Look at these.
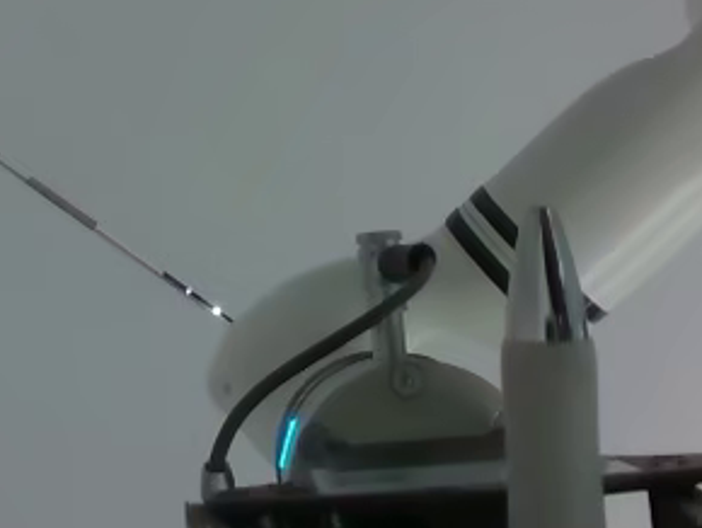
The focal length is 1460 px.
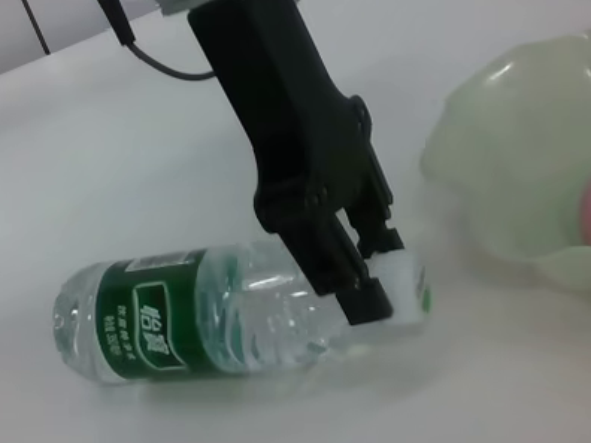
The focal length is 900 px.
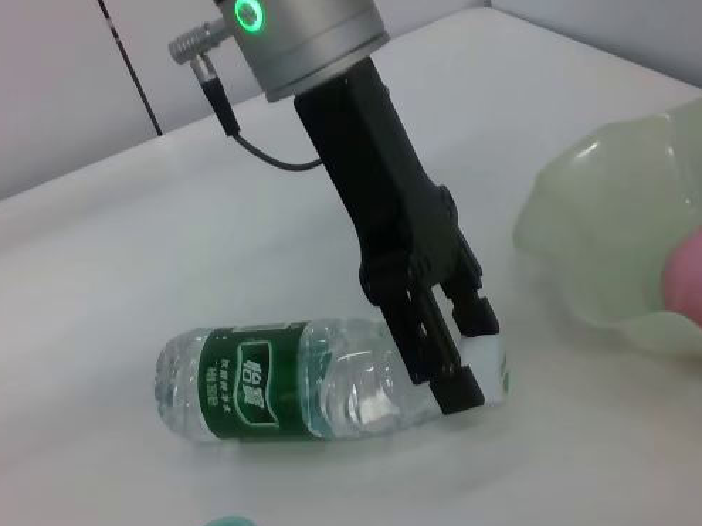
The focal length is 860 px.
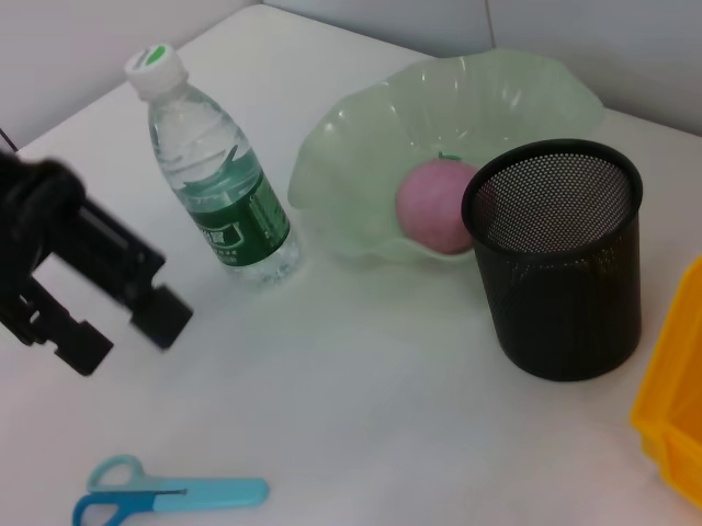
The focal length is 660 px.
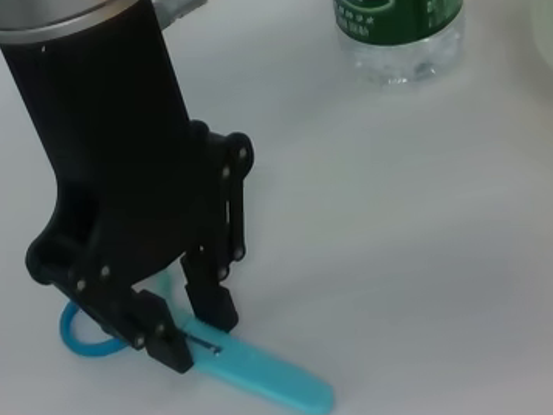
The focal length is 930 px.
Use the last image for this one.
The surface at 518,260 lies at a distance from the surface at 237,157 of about 4.7 inches.
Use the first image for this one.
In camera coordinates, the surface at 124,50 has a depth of 29.4 inches.
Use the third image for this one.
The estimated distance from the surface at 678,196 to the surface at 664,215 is 0.6 inches.
